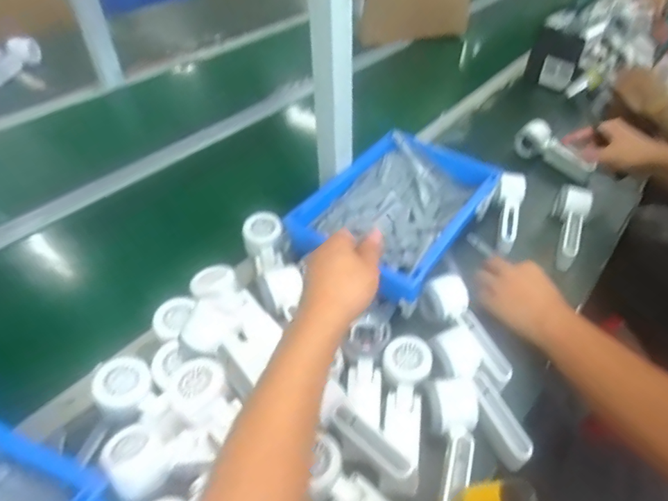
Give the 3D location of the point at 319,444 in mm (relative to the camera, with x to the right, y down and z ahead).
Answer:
(-13, 194, 468)

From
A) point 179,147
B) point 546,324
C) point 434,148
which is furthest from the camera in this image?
point 179,147

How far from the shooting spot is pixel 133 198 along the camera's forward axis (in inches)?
34.91

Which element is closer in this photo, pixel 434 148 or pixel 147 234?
pixel 434 148

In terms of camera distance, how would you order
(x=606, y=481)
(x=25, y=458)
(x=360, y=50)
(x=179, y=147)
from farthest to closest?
(x=360, y=50)
(x=179, y=147)
(x=606, y=481)
(x=25, y=458)

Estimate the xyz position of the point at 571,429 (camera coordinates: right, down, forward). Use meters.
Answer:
(0.327, 0.246, 0.611)

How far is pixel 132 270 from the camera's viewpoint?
0.89 metres

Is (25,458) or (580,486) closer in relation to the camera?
(25,458)

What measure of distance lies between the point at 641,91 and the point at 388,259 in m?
0.80

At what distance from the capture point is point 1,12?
1.21 meters

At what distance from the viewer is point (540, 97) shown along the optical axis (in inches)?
45.08

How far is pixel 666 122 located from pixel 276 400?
1.05 metres

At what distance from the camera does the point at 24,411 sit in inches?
29.42

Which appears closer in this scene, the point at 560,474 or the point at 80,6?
the point at 560,474

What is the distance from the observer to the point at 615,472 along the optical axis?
0.59 m

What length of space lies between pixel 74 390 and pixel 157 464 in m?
0.19

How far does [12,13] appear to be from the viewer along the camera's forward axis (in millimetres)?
1213

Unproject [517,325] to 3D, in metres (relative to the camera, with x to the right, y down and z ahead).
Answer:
(0.220, 0.089, 0.537)

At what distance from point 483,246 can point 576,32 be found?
65.9 centimetres

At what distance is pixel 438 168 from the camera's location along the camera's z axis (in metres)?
0.78

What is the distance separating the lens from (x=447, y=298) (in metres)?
0.59

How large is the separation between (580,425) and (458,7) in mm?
1256

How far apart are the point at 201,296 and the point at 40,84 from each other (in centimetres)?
84.2
